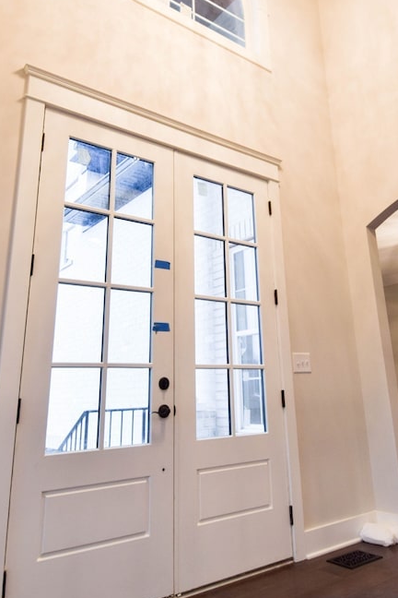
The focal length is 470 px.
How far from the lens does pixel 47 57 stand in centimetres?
261

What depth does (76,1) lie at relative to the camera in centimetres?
279

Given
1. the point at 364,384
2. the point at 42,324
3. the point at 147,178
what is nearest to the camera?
the point at 42,324

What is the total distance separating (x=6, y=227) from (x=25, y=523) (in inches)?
52.7

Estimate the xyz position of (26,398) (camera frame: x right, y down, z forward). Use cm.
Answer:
(-79, 45, 229)

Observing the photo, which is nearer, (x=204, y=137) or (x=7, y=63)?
(x=7, y=63)

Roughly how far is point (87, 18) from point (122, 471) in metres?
2.61

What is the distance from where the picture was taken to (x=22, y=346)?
230 centimetres

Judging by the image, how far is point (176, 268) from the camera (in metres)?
2.88

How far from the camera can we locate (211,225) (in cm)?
313

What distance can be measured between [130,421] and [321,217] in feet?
7.30

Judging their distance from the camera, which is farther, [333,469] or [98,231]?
[333,469]

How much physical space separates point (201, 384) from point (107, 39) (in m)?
2.20

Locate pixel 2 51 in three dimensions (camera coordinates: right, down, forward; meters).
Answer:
(-1.04, -1.31, 2.47)

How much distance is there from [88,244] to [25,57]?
3.51 ft

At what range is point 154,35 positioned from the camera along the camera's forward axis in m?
3.10

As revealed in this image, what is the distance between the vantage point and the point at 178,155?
3041 mm

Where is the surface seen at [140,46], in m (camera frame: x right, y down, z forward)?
(-0.39, -1.66, 3.01)

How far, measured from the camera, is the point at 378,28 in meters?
3.73

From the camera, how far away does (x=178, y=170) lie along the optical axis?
302cm

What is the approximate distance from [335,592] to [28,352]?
196cm

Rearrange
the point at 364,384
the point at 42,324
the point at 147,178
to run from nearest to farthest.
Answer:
the point at 42,324 → the point at 147,178 → the point at 364,384

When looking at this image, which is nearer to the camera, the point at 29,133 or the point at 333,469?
the point at 29,133
